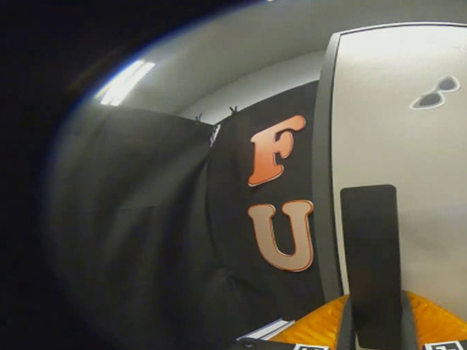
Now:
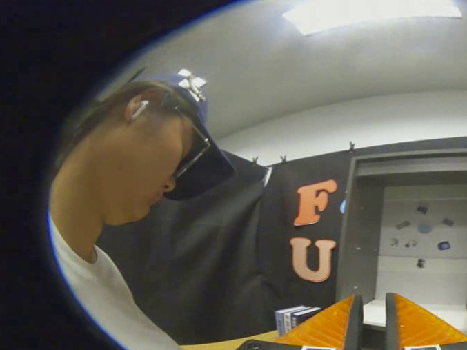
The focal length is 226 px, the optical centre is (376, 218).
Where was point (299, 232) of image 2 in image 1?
[257, 197]
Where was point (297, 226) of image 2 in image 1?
[254, 187]
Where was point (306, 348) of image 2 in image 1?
on the gripper
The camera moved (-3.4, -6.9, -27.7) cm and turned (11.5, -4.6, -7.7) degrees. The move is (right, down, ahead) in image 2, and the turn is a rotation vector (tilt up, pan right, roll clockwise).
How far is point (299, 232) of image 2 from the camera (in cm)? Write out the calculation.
Same point in image 1: (257, 197)
Lens distortion: too large to triangulate
Depth by eye ≈ 135.8 cm
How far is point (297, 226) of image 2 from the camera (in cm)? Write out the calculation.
Same point in image 1: (254, 187)
Lens distortion: too large to triangulate
Depth by eye ≈ 137.4 cm
